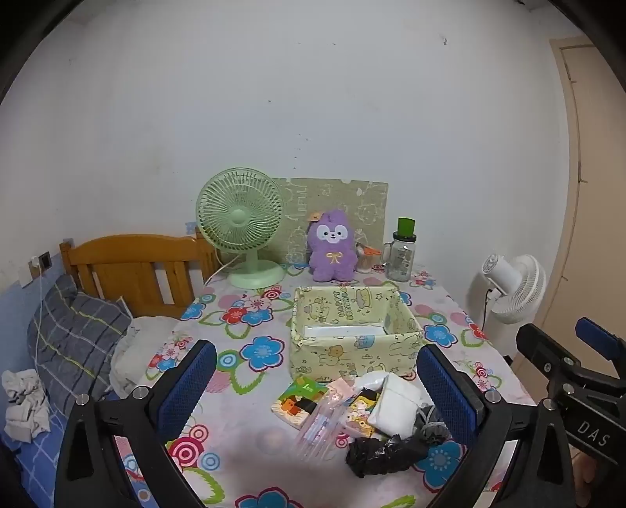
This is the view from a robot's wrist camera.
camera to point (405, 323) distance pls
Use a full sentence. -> Relative to the camera, point (405, 323) sits at a depth of 14.9 inches.
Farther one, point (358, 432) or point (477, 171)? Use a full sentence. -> Comparing point (477, 171) and point (358, 432), the more distant object is point (477, 171).
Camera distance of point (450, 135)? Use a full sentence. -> The estimated depth of point (450, 135) from the camera is 25.3 inches.
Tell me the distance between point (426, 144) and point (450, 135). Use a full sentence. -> Point (426, 144) and point (450, 135) are 4.4 inches apart.
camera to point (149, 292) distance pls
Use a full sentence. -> Seen from the camera, point (149, 292) lies at a depth of 32.1 inches.
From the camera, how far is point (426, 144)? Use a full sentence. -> Point (426, 144) lies at roughly 26.0 inches from the camera.
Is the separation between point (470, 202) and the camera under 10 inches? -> no
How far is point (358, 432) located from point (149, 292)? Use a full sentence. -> The estimated distance from point (149, 292) to point (358, 432) is 36.7 inches.
